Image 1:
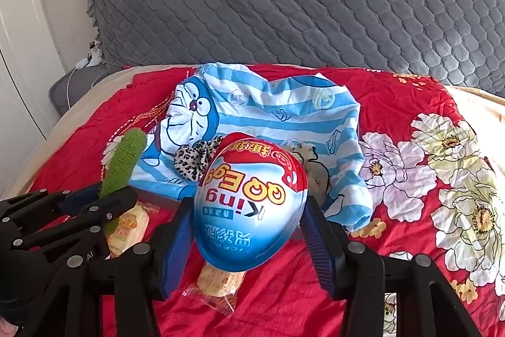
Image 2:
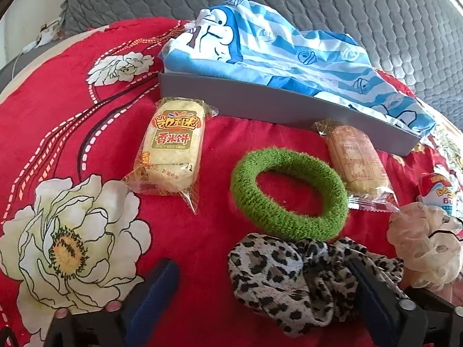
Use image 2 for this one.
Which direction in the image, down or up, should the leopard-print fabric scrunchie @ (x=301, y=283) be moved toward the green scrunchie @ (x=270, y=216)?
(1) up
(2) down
(1) up
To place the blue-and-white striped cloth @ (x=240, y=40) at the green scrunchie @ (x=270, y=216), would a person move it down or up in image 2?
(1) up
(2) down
(2) down
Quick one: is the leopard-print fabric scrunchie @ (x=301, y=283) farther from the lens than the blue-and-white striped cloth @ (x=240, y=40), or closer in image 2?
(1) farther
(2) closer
(2) closer
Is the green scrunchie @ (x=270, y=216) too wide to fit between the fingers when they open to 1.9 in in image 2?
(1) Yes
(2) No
(1) Yes
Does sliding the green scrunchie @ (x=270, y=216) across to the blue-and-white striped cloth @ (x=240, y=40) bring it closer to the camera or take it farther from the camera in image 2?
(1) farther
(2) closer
(1) farther
